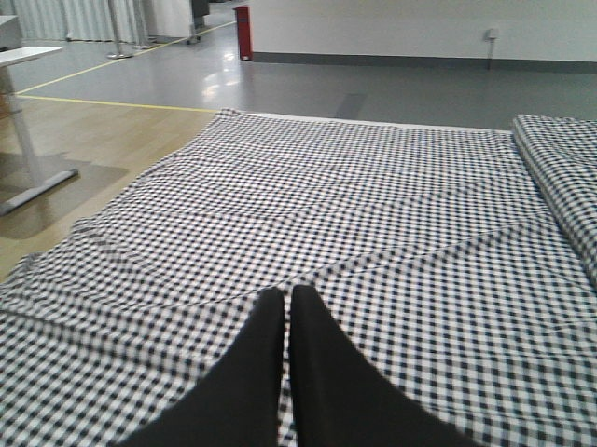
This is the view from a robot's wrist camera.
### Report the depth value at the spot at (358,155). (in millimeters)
Somewhere near 1394 mm.

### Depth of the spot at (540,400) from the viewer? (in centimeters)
Approximately 61.5 cm.

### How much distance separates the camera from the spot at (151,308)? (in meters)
It's roughly 0.793 m from the lens.

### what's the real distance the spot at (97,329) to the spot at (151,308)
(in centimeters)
Just about 8.9 cm.

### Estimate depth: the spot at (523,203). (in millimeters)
1088 mm from the camera.

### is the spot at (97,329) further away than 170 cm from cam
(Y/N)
N

